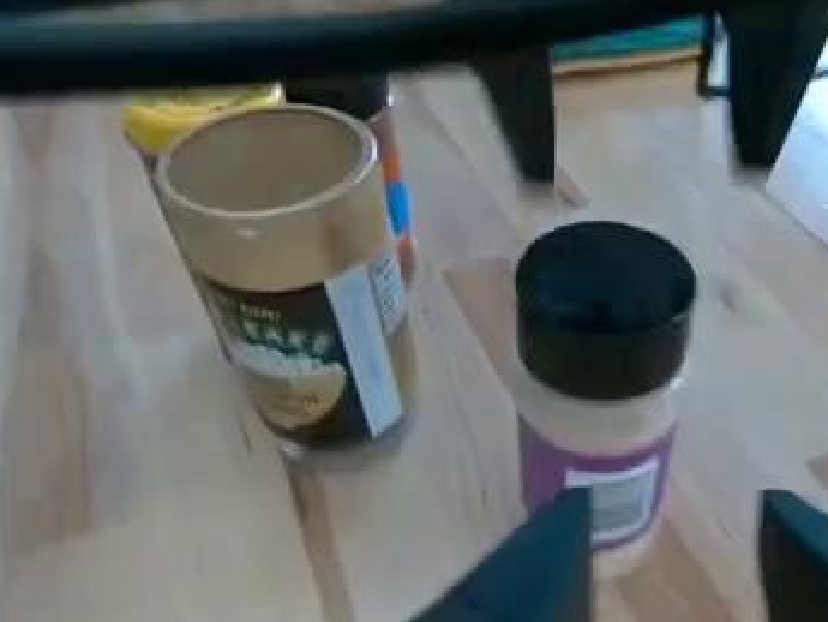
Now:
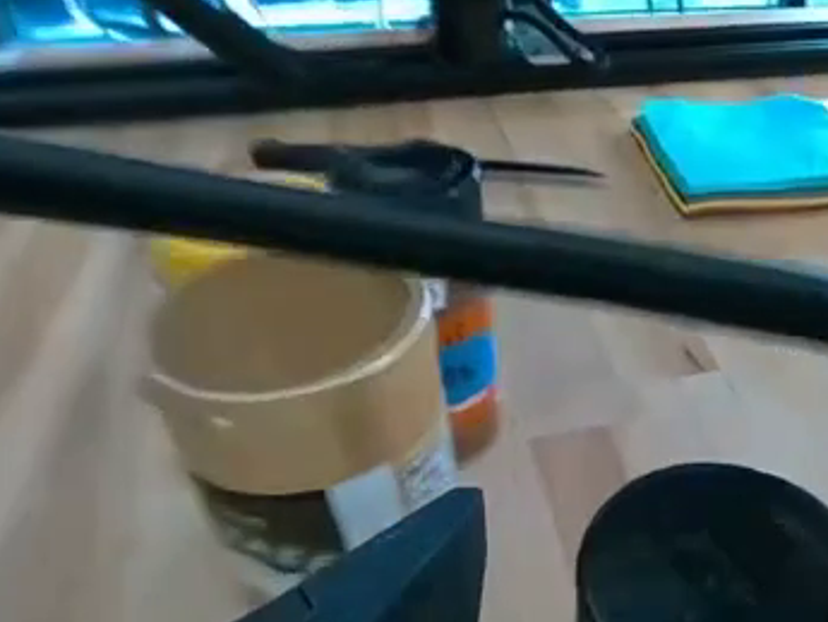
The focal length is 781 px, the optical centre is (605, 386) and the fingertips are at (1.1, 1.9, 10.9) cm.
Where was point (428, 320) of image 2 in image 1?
[378, 155]
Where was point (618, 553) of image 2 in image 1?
[544, 270]
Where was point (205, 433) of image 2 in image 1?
[235, 245]
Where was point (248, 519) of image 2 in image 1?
[264, 314]
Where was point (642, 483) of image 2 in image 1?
[551, 233]
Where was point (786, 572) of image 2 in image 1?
[645, 263]
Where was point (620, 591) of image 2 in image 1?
[547, 291]
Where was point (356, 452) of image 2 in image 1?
[337, 257]
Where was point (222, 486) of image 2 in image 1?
[245, 288]
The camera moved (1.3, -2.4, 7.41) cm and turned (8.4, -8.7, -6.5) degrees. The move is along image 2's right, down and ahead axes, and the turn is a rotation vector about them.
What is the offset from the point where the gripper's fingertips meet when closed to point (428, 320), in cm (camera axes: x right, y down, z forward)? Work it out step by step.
Same point in image 1: (378, 155)
Lens distortion: small
Corrected for the turn = (378, 155) rotated by (-8.4, 8.7, 6.5) degrees = (527, 264)
Shift in x = 527 − 428 = 99 px
Pixels from centre = 527 − 605 = -78 px
Depth = (focal length × move right − pixels from centre × move ahead) ÷ shift = (781 × 1.3 − (-78) × 7.41) ÷ 99 = (1015.3 − (-577.98)) ÷ 99 = 1593.28 ÷ 99 = 16.1 cm
Right of the camera = (x − centre x) × depth ÷ focal length = (428 − 605) × 16.1 ÷ 781 = -3.6 cm
Down from the camera = (y − centre y) × depth ÷ focal length = (320 − 386) × 16.1 ÷ 781 = -1.4 cm
Offset = (right, down, depth) − fingertips = (-3.6, -1.4, 16.1) − (1.1, 1.9, 10.9) = (-4.7, -3.3, 5.2) cm
Would the fingertips close on that exact spot? no
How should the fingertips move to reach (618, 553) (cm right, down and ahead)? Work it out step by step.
Same point in image 1: (544, 270)
Lens distortion: small
Corrected for the turn = (544, 270) rotated by (-8.4, 8.7, 6.5) degrees = (670, 386)
Shift in y = 386 − 553 = -167 px
Pixels from centre = 386 − 386 = 0 px
Depth = (focal length × move down − pixels from centre × move ahead) ÷ shift = (781 × (-2.4) − 0 × 7.41) ÷ (-167) = (-1874.4 − 0) ÷ (-167) = -1874.4 ÷ (-167) = 11.2 cm
Right of the camera = (x − centre x) × depth ÷ focal length = (618 − 605) × 11.2 ÷ 781 = 0.2 cm
Down from the camera = (y − centre y) × depth ÷ focal length = (553 − 386) × 11.2 ÷ 781 = 2.4 cm
Offset = (right, down, depth) − fingertips = (0.2, 2.4, 11.2) − (1.1, 1.9, 10.9) = (-0.9, 0.5, 0.3) cm
Would the fingertips close on that exact spot? yes
